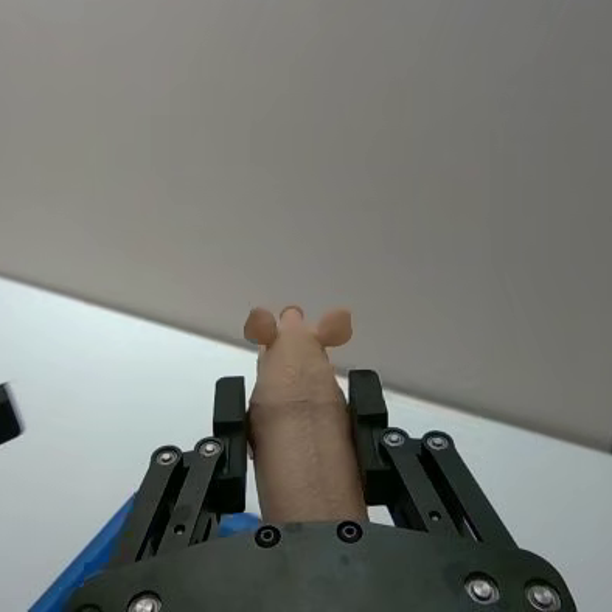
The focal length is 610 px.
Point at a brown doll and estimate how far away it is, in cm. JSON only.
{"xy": [308, 480], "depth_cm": 13.8}
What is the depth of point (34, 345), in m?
0.629
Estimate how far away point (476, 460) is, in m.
0.471
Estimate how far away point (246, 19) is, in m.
0.494
